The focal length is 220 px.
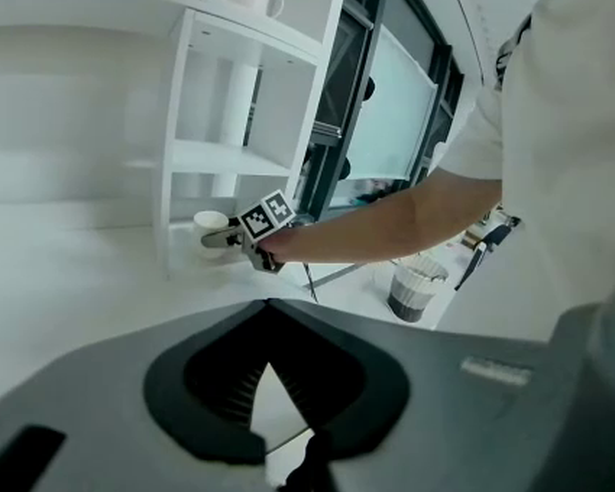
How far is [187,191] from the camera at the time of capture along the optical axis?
0.65 meters

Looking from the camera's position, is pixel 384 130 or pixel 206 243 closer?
pixel 206 243

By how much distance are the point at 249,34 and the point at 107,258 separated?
548mm

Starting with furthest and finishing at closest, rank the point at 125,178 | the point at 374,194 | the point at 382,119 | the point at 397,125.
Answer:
the point at 374,194
the point at 397,125
the point at 382,119
the point at 125,178

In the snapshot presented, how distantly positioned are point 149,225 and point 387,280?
203.1cm

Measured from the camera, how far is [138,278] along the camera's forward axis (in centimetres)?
37.5

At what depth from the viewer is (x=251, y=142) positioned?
0.55 metres

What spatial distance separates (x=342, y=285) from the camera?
1856 millimetres

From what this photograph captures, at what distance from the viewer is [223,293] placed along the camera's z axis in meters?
0.45

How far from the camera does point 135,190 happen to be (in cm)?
49.8

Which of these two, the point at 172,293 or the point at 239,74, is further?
the point at 239,74

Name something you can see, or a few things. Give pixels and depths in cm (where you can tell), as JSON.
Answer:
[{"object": "white bench", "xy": [7, 277]}, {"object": "cup", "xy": [210, 223], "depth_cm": 46.6}]

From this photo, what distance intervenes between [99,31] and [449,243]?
390.6cm

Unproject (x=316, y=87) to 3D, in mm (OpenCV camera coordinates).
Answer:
(32, -323, 381)

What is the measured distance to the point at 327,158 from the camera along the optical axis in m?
1.51

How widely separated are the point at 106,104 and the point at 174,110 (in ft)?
1.07

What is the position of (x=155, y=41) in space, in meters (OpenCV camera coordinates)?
(-0.358, -0.501, 0.300)

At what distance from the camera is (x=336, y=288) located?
1806 millimetres
